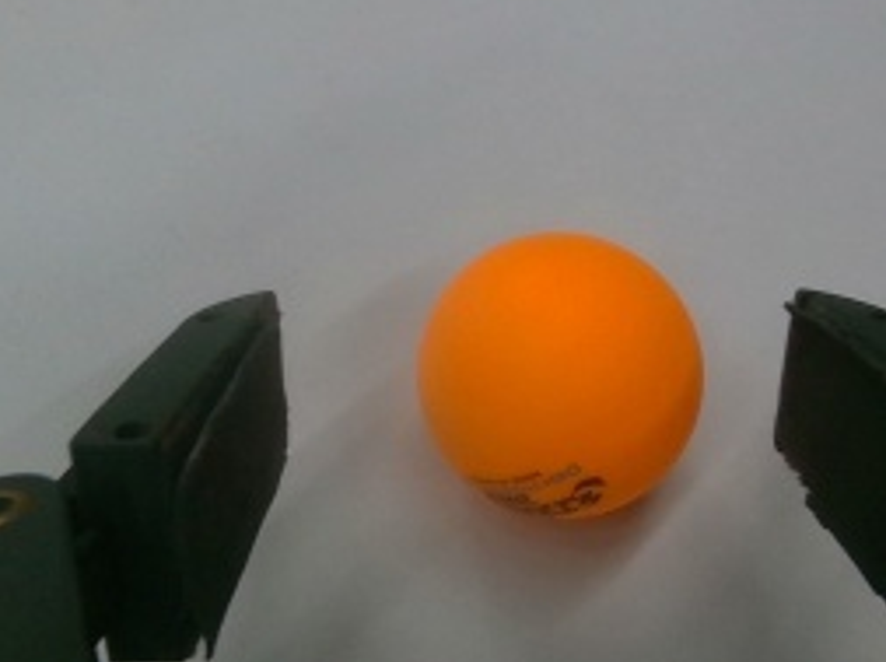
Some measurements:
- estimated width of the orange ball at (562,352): 0.036 meters
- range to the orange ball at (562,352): 0.092 meters
